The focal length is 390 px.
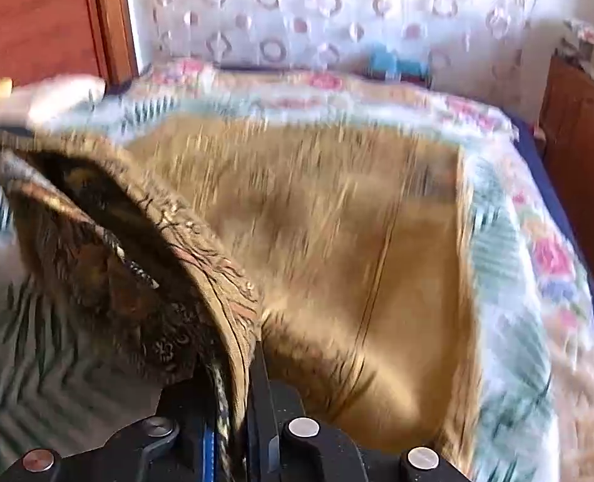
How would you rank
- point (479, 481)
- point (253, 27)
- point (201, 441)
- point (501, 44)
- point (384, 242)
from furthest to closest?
1. point (253, 27)
2. point (501, 44)
3. point (384, 242)
4. point (479, 481)
5. point (201, 441)

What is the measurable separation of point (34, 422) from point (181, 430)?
13.6 centimetres

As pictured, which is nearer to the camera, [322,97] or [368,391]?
[368,391]

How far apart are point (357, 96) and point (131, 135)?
1.028 meters

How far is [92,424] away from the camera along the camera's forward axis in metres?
0.149

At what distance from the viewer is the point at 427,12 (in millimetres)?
1664

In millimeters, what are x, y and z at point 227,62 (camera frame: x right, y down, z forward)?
(-368, -1044, 2067)

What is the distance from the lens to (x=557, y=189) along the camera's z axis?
1559mm

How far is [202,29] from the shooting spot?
77.05 inches

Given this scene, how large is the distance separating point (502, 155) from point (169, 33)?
6.303 feet

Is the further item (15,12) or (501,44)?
(501,44)

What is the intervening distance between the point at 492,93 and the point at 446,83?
266 mm

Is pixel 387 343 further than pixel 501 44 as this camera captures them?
No

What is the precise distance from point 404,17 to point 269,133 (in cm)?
184.7

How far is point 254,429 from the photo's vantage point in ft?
0.245

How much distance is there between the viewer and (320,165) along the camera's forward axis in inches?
11.58

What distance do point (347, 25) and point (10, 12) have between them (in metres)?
1.578

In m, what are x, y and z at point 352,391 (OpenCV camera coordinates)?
(0.025, 0.062, 0.153)

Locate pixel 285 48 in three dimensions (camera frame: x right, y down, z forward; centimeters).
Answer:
(-3.0, -105.6, 195.5)

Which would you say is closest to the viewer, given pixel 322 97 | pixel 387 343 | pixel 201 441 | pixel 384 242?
pixel 201 441

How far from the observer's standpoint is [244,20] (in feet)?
6.193

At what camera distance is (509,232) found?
0.281 m

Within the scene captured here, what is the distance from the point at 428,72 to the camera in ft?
5.838
